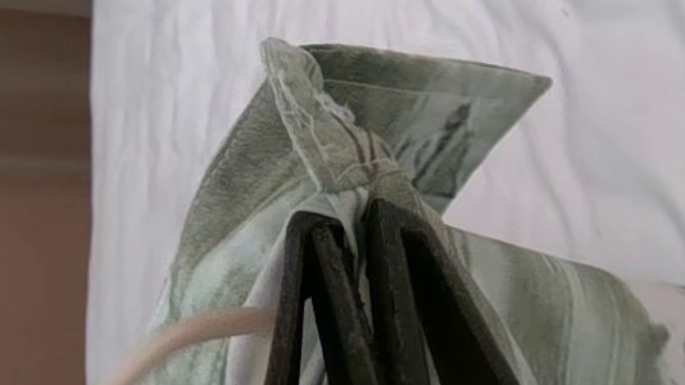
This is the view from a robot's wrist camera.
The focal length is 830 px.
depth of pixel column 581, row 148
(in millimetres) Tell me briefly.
332 mm from the camera.
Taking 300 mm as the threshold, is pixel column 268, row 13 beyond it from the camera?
Yes
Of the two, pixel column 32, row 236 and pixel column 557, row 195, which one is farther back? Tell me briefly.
pixel column 32, row 236
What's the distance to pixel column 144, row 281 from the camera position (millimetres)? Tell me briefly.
Approximately 784 mm.
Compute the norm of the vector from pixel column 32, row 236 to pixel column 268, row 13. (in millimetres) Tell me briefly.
Close to 1210 mm.
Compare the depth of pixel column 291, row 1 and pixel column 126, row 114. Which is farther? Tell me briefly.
Looks like pixel column 126, row 114.
